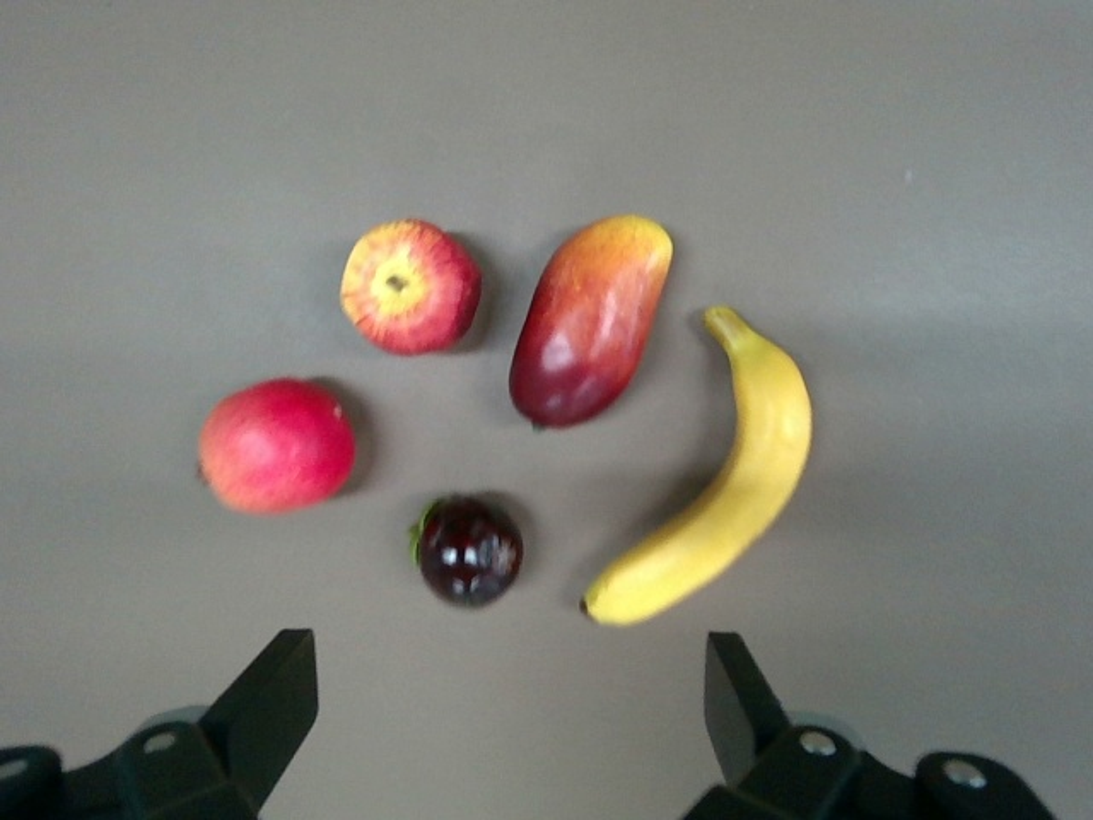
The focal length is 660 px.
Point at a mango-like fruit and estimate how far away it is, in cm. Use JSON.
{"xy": [590, 318], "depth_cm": 32.8}
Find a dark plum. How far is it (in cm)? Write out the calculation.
Position in the image: (470, 547)
Edges: (420, 526), (515, 579)
Size in the image = √((515 − 420)² + (579 − 526)²) = 109 px
Real size ≈ 6.0 cm
Distance = focal length × real size / size in the image = 660 × 6.0 / 109 = 36.3 cm
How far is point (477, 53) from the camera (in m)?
0.367
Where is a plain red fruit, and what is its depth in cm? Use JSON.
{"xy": [279, 445], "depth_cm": 34.2}
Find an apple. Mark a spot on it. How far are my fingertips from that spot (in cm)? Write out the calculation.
Where the fingertips would meet: pixel (510, 667), depth ≈ 16.4 cm
Apple: pixel (412, 284), depth ≈ 32.6 cm
Forward = object depth − fingertip depth = 32.6 − 16.4 = 16.2 cm
Right of the fingertips ≈ -5.8 cm
Down from the fingertips ≈ -12.8 cm
Total distance = √(forward² + right² + down²) = √(16.2² + (-5.8)² + (-12.8)²) = 21.4 cm
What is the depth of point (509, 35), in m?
0.364
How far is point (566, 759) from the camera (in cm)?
42.2
